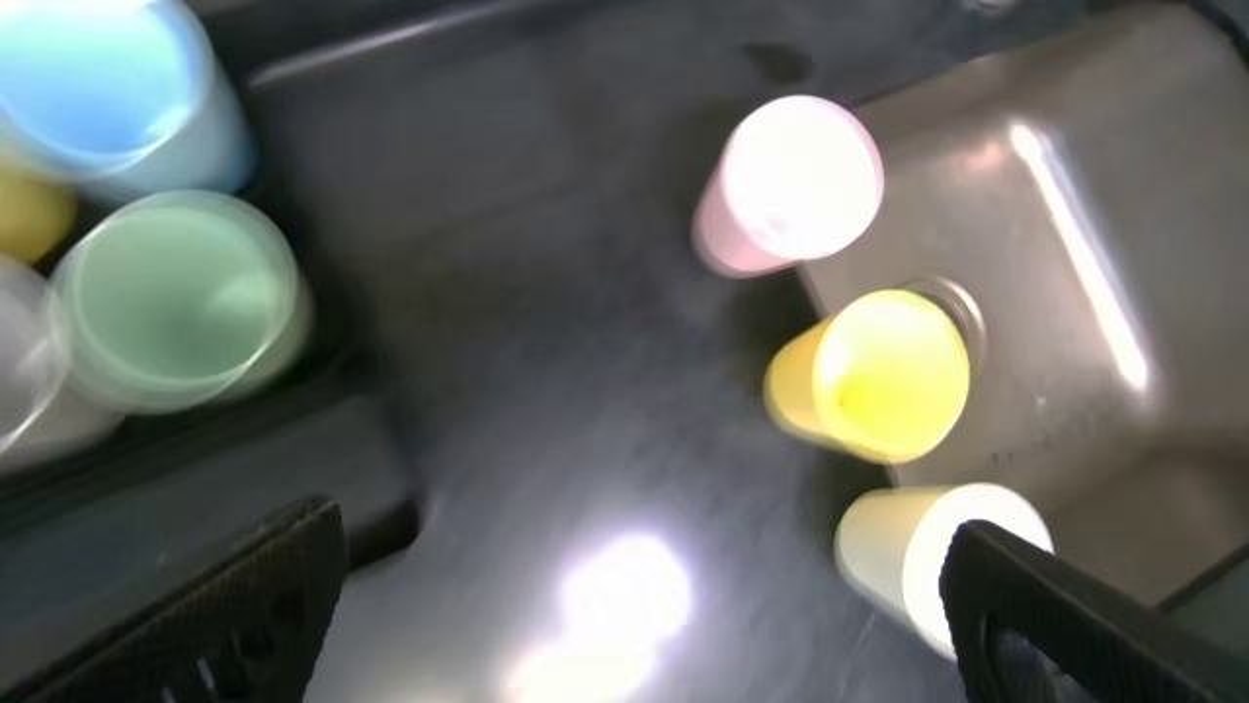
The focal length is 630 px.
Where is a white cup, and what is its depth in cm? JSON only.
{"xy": [900, 524], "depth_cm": 30.5}
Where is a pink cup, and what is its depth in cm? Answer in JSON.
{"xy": [795, 188], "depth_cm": 31.6}
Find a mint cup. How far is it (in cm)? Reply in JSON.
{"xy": [180, 286], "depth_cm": 26.7}
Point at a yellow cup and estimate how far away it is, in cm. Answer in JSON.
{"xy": [869, 377], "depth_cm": 32.6}
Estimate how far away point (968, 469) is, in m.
0.389
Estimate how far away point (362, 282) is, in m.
0.334
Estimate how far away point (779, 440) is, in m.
0.368
